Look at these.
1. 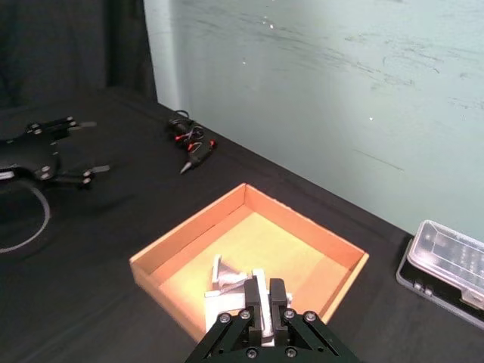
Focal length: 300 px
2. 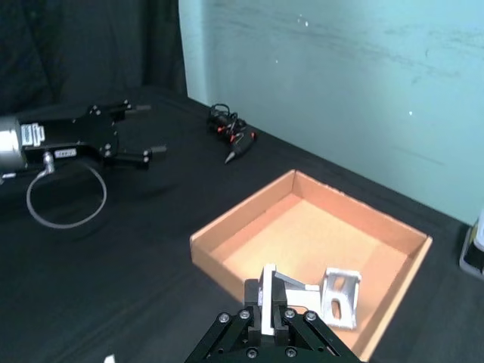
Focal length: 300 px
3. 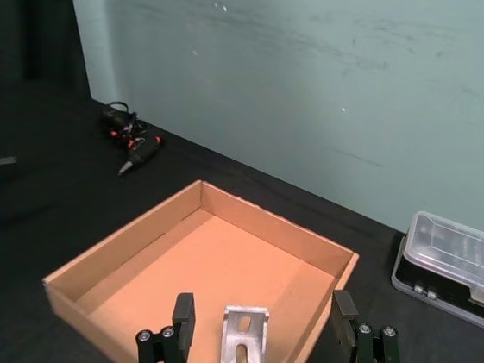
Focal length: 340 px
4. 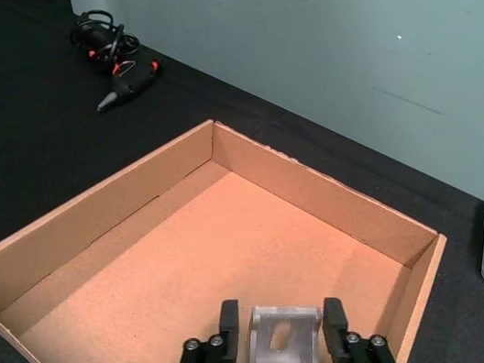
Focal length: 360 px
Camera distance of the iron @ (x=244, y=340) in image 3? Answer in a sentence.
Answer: The iron @ (x=244, y=340) in image 3 lies at roughly 27.3 cm from the camera.
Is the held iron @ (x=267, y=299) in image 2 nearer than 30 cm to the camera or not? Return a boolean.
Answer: True
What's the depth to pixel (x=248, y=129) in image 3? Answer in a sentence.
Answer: Relative to the camera, pixel (x=248, y=129) in image 3 sits at a depth of 84.5 cm.
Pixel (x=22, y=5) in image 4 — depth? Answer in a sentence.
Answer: Pixel (x=22, y=5) in image 4 is at a depth of 56.0 cm.
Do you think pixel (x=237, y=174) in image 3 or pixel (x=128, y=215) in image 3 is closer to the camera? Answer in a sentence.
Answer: Of pixel (x=237, y=174) in image 3 and pixel (x=128, y=215) in image 3, the lower depth value goes to pixel (x=128, y=215) in image 3.
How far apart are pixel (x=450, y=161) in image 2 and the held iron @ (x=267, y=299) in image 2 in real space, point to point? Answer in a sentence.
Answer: The distance from pixel (x=450, y=161) in image 2 to the held iron @ (x=267, y=299) in image 2 is 68.5 cm.
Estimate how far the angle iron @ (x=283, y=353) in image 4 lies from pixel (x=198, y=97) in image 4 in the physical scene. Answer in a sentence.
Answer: The 3D distance between pixel (x=198, y=97) in image 4 and the angle iron @ (x=283, y=353) in image 4 comes to 29.7 cm.
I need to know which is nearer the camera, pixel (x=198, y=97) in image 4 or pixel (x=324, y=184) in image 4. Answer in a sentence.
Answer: Looking at pixel (x=198, y=97) in image 4 and pixel (x=324, y=184) in image 4, what sits nearer the lens is pixel (x=324, y=184) in image 4.
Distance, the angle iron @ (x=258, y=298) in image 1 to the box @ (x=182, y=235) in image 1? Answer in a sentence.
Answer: In the real scene, the angle iron @ (x=258, y=298) in image 1 and the box @ (x=182, y=235) in image 1 are separated by 25.1 cm, point to point.
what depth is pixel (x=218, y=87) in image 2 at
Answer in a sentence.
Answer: From where the picture was taken, pixel (x=218, y=87) in image 2 is about 110.0 cm away.
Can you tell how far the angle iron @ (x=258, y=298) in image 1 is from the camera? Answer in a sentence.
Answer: Along the camera's viewing axis, the angle iron @ (x=258, y=298) in image 1 is 14.3 cm out.
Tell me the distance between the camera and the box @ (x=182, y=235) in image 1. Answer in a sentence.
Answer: From the lens, the box @ (x=182, y=235) in image 1 is about 38.0 cm away.
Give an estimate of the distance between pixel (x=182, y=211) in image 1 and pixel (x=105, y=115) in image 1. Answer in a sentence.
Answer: The vector from pixel (x=182, y=211) in image 1 to pixel (x=105, y=115) in image 1 has a length of 37.4 cm.
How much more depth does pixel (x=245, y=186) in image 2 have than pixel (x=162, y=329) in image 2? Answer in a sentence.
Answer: The depth of pixel (x=245, y=186) in image 2 exceeds that of pixel (x=162, y=329) in image 2 by 19.5 cm.
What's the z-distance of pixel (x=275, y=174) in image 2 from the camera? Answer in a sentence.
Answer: Relative to the camera, pixel (x=275, y=174) in image 2 sits at a depth of 50.7 cm.
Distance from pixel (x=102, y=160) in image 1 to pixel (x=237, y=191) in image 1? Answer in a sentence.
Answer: Between pixel (x=237, y=191) in image 1 and pixel (x=102, y=160) in image 1, the distance is 26.9 cm.
